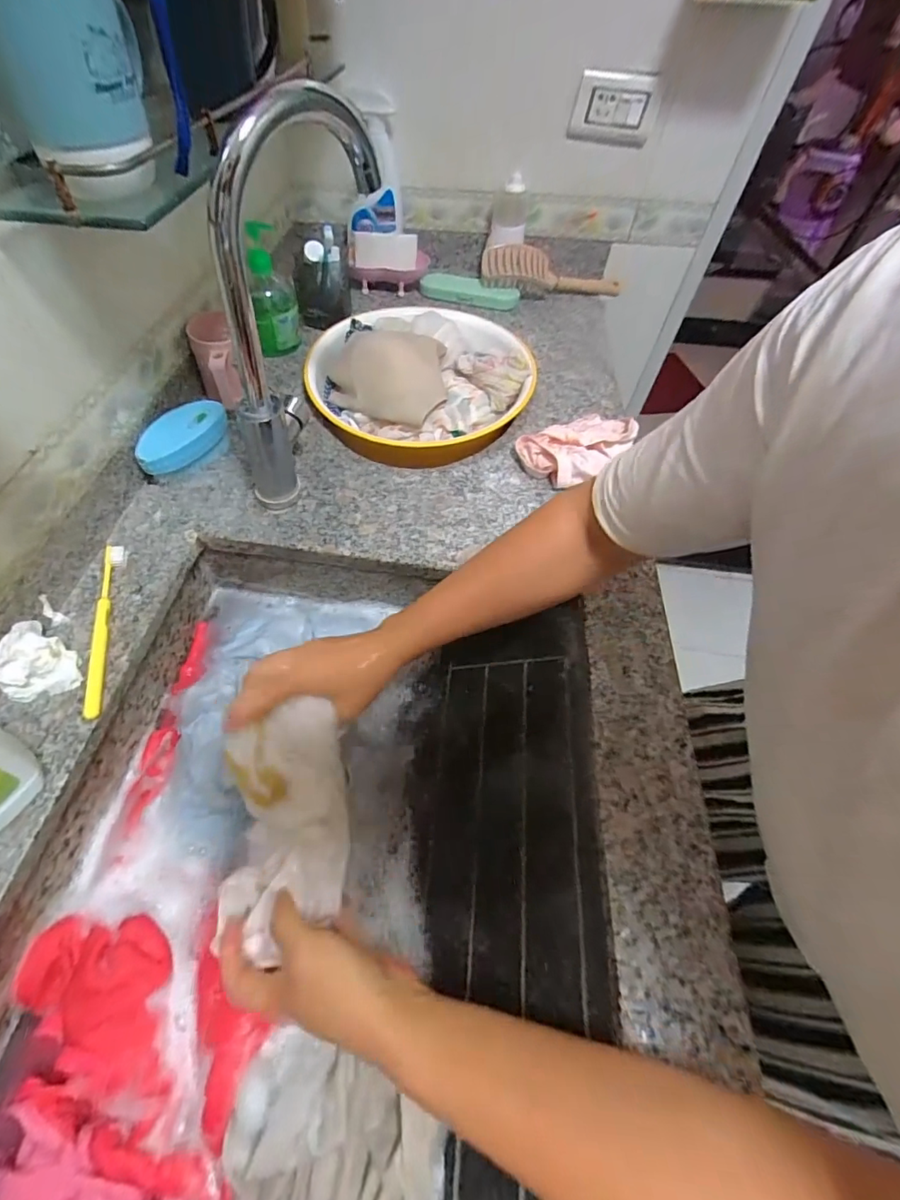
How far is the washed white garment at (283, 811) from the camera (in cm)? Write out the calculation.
Edges: (288, 701), (276, 967)
Physical span across the view: about 20.9 cm
Span in pixels = sqrt((288 - 276)^2 + (967 - 701)^2) = 266 px
Focal length: about 500 px
Distance = focal length * physical span / span in pixels = 500 * 20.9 / 266 = 39.3 cm
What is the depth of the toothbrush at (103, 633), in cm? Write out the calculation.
Edges: (115, 546), (90, 722)
Physical span across the view: about 16.0 cm
Span in pixels = sqrt((115 - 90)^2 + (722 - 546)^2) = 178 px
Distance = focal length * physical span / span in pixels = 500 * 16.0 / 178 = 44.9 cm
